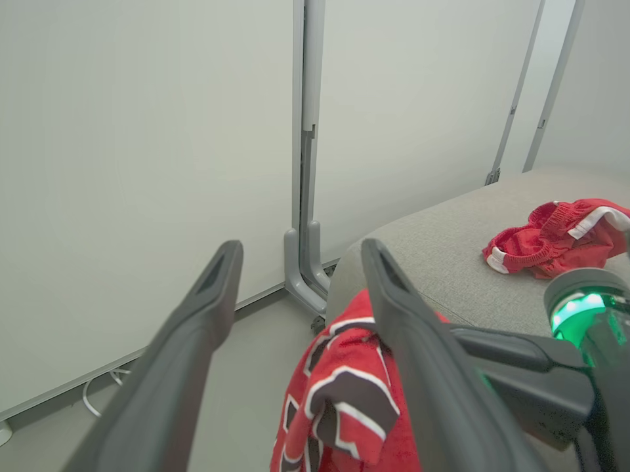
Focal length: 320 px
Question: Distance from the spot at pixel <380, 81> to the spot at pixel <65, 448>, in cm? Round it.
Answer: 104 cm

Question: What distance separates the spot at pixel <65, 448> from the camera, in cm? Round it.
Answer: 57 cm

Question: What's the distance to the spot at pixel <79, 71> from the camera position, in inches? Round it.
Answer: 17 in

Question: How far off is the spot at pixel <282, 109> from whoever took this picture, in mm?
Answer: 675 mm

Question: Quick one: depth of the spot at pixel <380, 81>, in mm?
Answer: 818 mm

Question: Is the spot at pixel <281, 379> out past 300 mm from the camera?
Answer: yes

